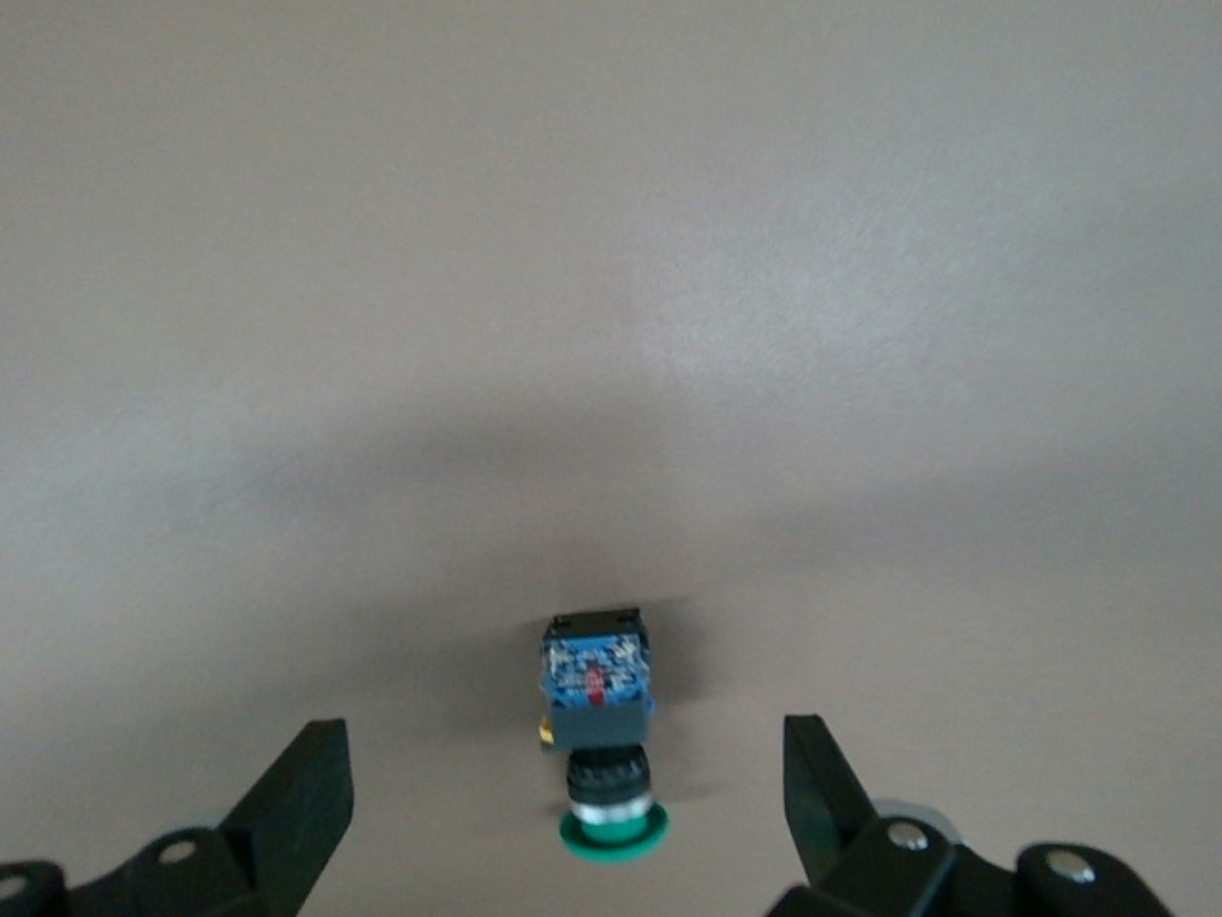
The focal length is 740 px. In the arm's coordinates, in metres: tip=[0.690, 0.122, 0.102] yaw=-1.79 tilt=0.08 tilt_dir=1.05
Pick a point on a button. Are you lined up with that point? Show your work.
Button: at (602, 734)
Where the gripper would land: (605, 597)
Offset right in the image ≈ 0.000 m
Offset up in the image ≈ -0.039 m
Image right, in the arm's axes = (cos(yaw), sin(yaw)) = (cos(-1.79), sin(-1.79)) = (-0.217, -0.976)
Image up, in the arm's axes = (-sin(yaw), cos(yaw)) = (0.976, -0.217)
Move = offset right × image right + offset up × image up = 0.000 × (-0.217, -0.976) + (-0.039) × (0.976, -0.217) = (-0.038, 0.008) m
New position = tip + move = (0.690, 0.122) + (-0.038, 0.008) = (0.652, 0.130) m
Distance to move = √((-0.038)² + 0.008²) = 0.039 m
Lined up (within 0.02 m)? 0.039 ≥ 0.02, so no
